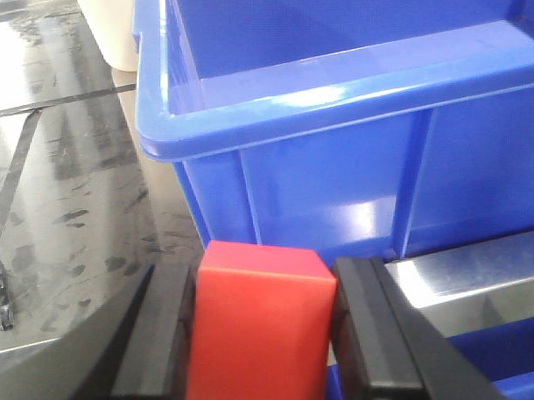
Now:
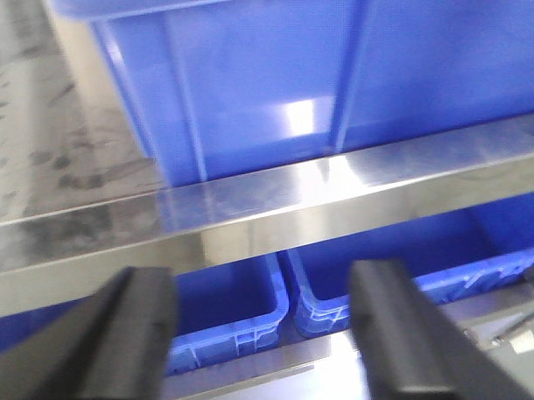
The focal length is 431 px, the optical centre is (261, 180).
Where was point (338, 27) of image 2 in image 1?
[399, 147]
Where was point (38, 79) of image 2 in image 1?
[114, 187]
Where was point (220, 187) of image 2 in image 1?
hidden
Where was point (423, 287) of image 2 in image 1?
[502, 390]
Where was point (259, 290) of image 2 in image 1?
hidden
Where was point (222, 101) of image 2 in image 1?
[288, 215]
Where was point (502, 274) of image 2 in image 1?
out of view
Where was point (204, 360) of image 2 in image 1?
out of view
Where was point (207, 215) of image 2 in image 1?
hidden
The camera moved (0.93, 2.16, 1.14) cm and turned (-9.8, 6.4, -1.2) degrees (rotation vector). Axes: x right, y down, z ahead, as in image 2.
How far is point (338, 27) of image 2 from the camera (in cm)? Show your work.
Match in image 1: (399, 147)
Lens distortion: small
With the camera's turn undone = (399, 147) rotated by (9.8, -6.4, 1.2) degrees = (352, 76)
Disparity in y = 76 − 27 = 49 px
Pixels from centre = 76 − 180 = -104 px
Depth = (focal length × move down − pixels from centre × move ahead) ÷ disparity = (431 × 2.16 − (-104) × 1.14) ÷ 49 = (930.96 − (-118.56)) ÷ 49 = 1049.52 ÷ 49 = 21.4 cm
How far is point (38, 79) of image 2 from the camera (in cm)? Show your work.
Match in image 1: (114, 187)
Lens distortion: small
With the camera's turn undone = (114, 187) rotated by (9.8, -6.4, 1.2) degrees = (56, 107)
Disparity in y = 107 − 79 = 28 px
Pixels from centre = 107 − 180 = -73 px
Depth = (focal length × move down − pixels from centre × move ahead) ÷ disparity = (431 × 2.16 − (-73) × 1.14) ÷ 28 = (930.96 − (-83.22)) ÷ 28 = 1014.18 ÷ 28 = 36.2 cm
